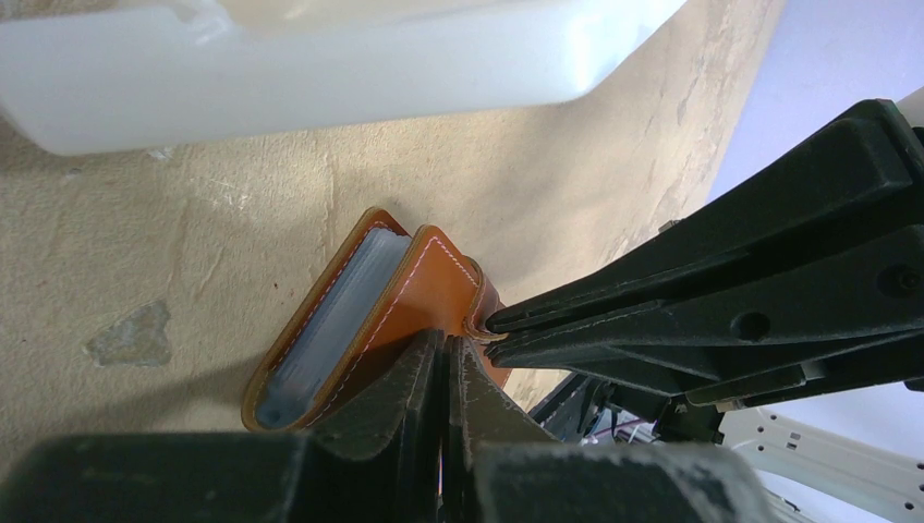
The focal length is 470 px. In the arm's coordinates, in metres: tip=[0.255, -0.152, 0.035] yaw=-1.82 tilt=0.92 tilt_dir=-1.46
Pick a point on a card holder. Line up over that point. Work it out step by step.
Card holder: pixel (399, 286)
Where the gripper would land: (376, 303)
Offset right in the image ≈ -0.014 m, ignoring height (the point only appears right of the landing spot because of the viewpoint)
Offset up in the image ≈ 0.026 m
Image right, in the arm's axes = (cos(yaw), sin(yaw)) = (cos(-1.82), sin(-1.82)) = (-0.247, -0.969)
Image up, in the arm's axes = (-sin(yaw), cos(yaw)) = (0.969, -0.247)
Move = offset right × image right + offset up × image up = -0.014 × (-0.247, -0.969) + 0.026 × (0.969, -0.247) = (0.029, 0.007) m
New position = tip + move = (0.255, -0.152) + (0.029, 0.007) = (0.284, -0.145) m
Distance to move = √(0.029² + 0.007²) = 0.030 m
Lined up before the move (within 0.02 m)? 0.030 ≥ 0.02, so no
